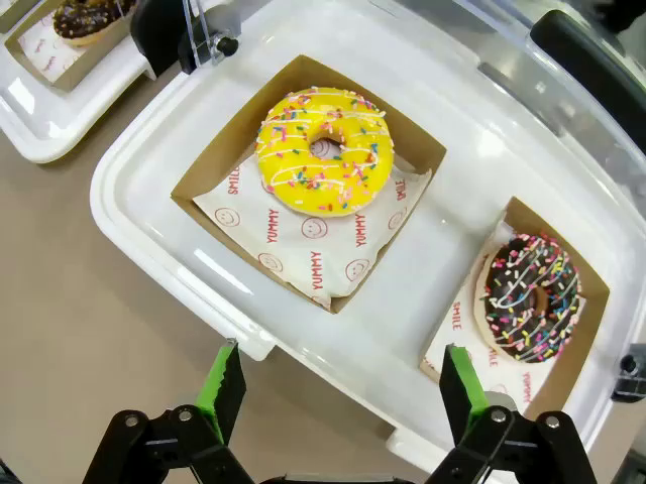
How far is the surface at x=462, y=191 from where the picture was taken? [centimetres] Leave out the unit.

26.8

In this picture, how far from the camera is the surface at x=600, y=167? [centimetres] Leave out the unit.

27.2

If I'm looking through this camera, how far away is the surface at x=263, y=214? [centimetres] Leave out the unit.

24.8

